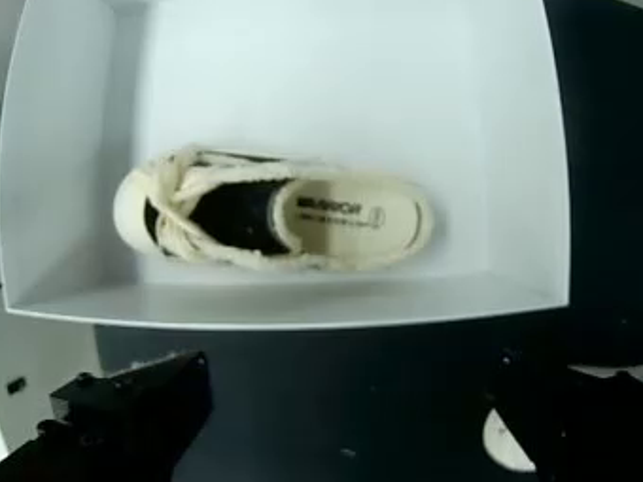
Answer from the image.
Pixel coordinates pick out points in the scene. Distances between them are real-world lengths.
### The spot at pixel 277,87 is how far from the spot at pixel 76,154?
19.8 cm

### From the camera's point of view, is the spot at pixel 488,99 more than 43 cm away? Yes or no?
No

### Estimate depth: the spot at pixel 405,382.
34.8 cm

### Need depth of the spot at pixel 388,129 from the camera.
33.3 cm

